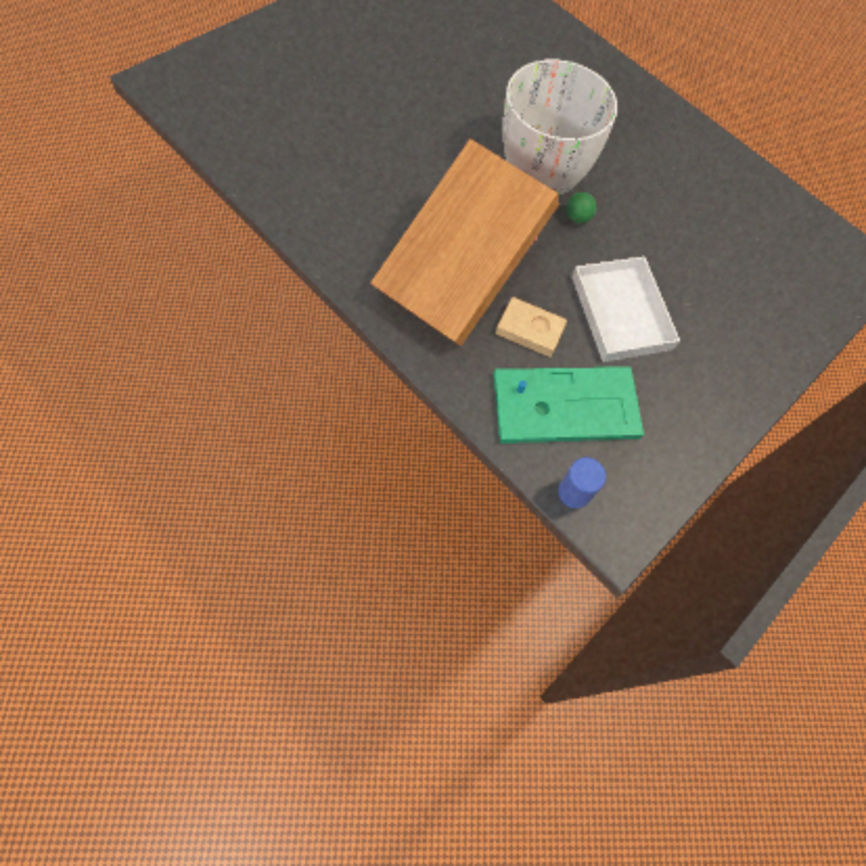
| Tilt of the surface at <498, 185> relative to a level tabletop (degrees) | 26 |
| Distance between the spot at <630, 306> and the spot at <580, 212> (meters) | 0.15 |
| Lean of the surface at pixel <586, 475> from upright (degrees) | 89 |
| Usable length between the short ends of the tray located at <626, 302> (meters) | 0.13 |
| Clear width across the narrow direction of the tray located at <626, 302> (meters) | 0.10 |
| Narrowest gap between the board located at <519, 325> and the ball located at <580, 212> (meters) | 0.16 |
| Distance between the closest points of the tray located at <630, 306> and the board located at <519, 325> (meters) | 0.03 |
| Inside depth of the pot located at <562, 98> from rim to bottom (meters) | 0.12 |
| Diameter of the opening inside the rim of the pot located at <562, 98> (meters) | 0.14 |
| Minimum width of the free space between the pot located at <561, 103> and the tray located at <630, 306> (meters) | 0.13 |
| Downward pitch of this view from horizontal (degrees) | 67 |
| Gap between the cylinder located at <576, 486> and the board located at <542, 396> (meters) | 0.04 |
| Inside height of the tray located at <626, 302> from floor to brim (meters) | 0.02 |
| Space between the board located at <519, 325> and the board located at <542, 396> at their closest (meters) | 0.02 |
